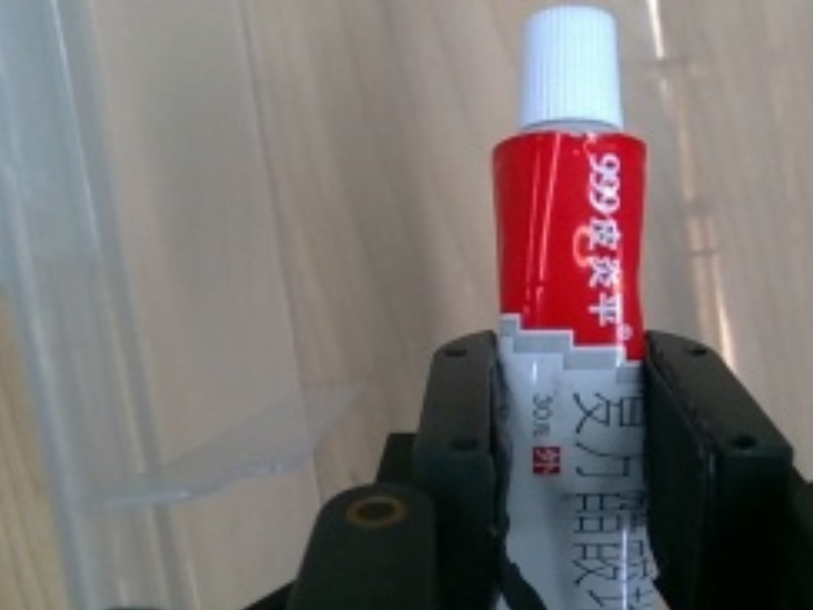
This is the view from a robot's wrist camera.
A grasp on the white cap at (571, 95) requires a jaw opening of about 0.013 m.
